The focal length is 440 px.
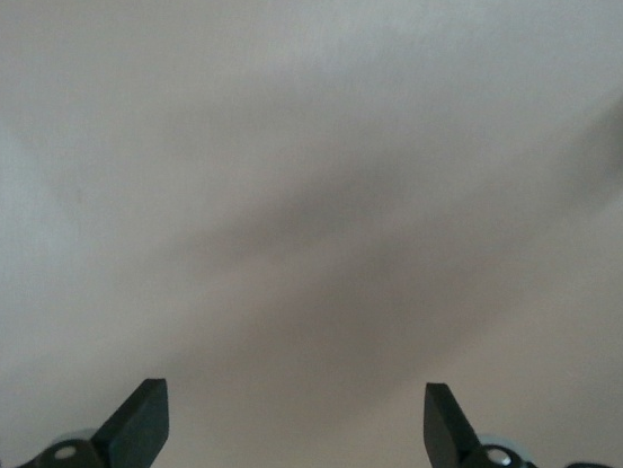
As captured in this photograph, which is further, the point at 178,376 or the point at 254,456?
the point at 254,456

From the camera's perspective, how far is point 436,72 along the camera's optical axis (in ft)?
1.12

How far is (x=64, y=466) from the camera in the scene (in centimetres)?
10.1

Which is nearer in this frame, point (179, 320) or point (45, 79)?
point (45, 79)

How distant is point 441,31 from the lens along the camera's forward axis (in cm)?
33.7

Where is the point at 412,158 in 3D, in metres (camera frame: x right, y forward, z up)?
(0.081, 0.347, 0.060)

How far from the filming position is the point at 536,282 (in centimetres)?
40.8

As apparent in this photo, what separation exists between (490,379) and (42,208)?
1.304 ft

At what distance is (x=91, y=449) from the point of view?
0.358ft

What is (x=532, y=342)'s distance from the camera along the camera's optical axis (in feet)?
1.37

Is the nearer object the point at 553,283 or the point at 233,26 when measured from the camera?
the point at 233,26

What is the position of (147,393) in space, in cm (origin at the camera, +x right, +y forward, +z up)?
(-5.2, 13.9, -5.0)

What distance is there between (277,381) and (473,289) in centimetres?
19.0

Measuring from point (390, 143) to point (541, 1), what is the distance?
0.18 meters

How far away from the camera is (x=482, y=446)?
113mm

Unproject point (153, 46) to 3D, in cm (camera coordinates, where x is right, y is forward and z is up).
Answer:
(-10.0, 28.0, 11.9)

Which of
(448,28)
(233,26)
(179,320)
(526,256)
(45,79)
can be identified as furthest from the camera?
(526,256)

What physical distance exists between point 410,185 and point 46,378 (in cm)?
29.6

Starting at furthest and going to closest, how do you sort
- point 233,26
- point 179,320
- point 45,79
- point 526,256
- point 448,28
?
point 526,256 > point 448,28 > point 179,320 > point 233,26 > point 45,79

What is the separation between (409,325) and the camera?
0.37 m

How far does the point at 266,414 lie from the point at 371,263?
14.7cm

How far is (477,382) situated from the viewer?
1.332 ft

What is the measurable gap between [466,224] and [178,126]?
24.5 cm
